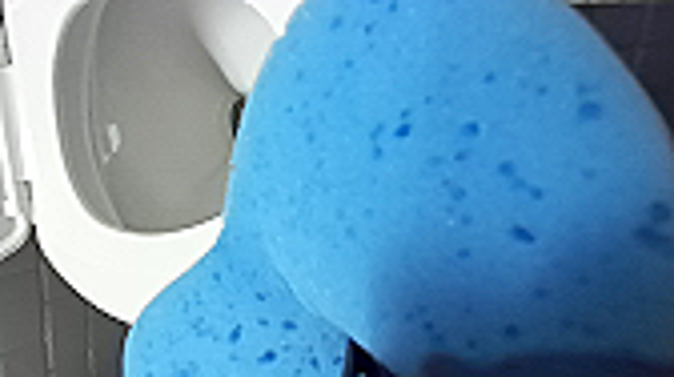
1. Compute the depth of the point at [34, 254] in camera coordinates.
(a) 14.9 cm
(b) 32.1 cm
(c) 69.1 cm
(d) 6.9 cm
(c)
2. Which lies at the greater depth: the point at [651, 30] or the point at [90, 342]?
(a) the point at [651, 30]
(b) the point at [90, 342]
(b)
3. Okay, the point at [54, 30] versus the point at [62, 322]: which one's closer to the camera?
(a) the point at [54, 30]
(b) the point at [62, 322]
(a)
